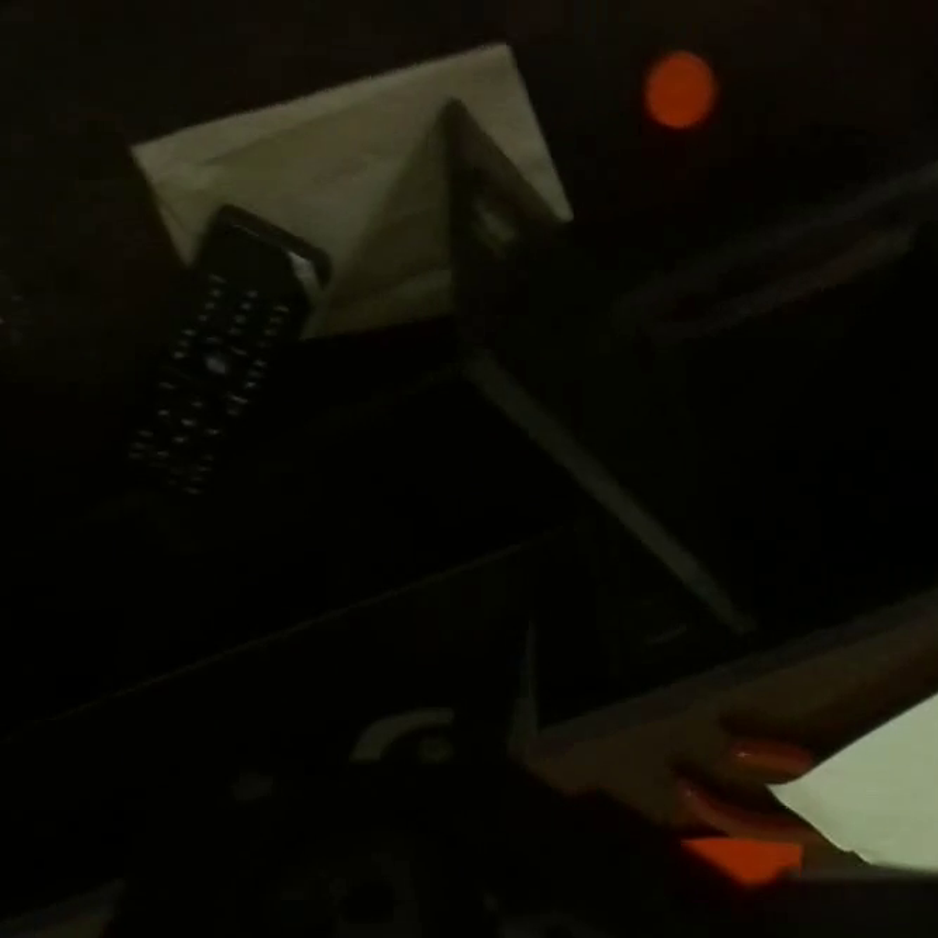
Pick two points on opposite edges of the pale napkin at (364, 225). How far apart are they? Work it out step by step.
Physical span ~ 11.4 cm
Edges: (327, 90), (392, 323)
Span in pixels = sqrt((392 - 327)**2 + (323 - 90)**2) = 242 px
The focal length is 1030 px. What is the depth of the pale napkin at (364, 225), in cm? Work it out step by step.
Distance = focal length * physical span / span in pixels = 1030 * 11.4 / 242 = 48.5 cm
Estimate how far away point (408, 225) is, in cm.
49.9
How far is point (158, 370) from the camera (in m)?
0.521
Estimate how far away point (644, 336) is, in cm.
52.5
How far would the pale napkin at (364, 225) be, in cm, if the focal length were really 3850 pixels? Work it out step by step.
Distance = focal length * physical span / span in pixels = 3850 * 11.4 / 242 = 181.4 cm
